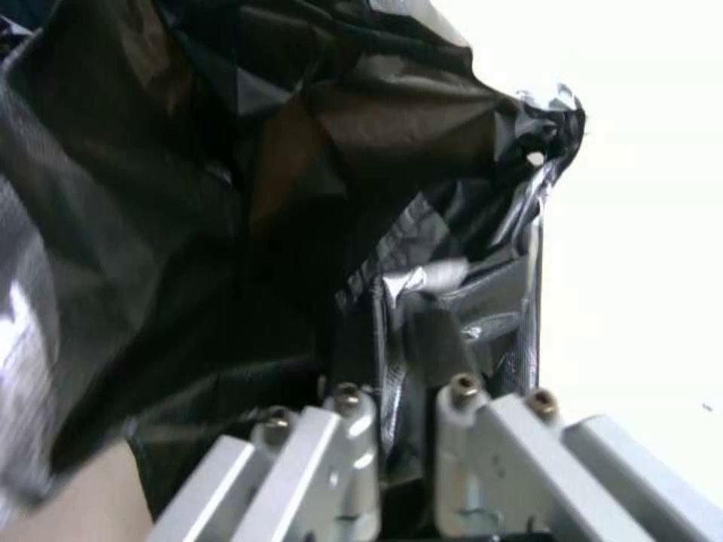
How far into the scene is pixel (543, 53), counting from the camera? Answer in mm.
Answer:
I'd estimate 294 millimeters.
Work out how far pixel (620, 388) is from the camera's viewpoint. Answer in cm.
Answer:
I'd say 24.5 centimeters.
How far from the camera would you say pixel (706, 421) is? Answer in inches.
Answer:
Maybe 8.9 inches.
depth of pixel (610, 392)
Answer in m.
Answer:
Depth: 0.246 meters.
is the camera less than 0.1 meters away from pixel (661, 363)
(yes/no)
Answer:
No
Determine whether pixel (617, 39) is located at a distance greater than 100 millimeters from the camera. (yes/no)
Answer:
Yes
